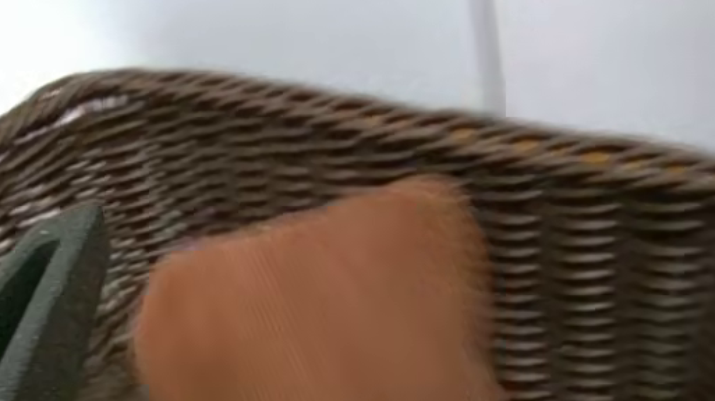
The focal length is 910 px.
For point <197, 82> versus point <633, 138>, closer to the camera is point <633, 138>.
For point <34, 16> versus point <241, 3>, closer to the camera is point <241, 3>.
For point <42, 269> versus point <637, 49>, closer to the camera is point <42, 269>.
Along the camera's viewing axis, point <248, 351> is 245 millimetres out.
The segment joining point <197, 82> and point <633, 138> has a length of 155 millimetres.
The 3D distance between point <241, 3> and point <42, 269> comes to 217 millimetres.
